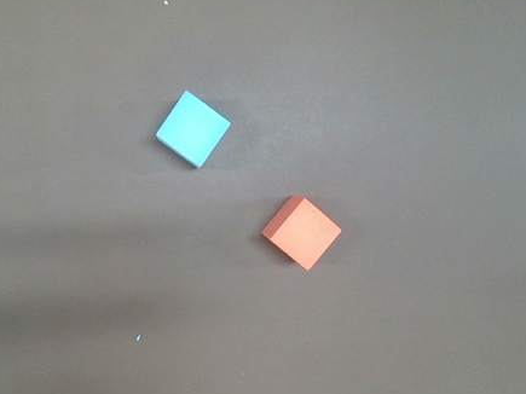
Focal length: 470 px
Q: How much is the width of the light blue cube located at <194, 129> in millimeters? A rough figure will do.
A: 60 millimeters
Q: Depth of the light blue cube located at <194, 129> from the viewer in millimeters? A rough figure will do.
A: 512 millimeters
